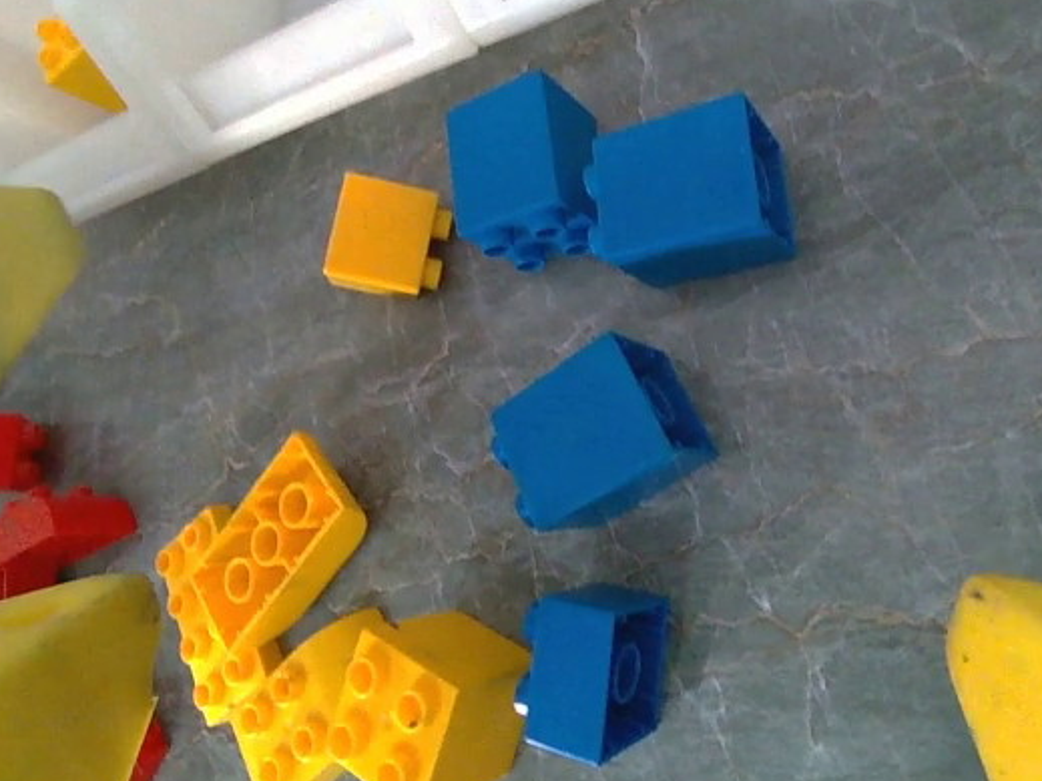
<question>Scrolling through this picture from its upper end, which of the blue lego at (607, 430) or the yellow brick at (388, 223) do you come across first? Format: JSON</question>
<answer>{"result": "the yellow brick"}</answer>
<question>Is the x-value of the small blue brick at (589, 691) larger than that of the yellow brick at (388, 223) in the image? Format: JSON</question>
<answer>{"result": "yes"}</answer>
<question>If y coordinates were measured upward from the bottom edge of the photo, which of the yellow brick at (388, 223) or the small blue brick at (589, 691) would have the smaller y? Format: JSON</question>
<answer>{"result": "the small blue brick"}</answer>
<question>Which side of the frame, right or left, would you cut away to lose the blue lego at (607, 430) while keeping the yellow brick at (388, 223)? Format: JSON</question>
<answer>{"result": "right"}</answer>
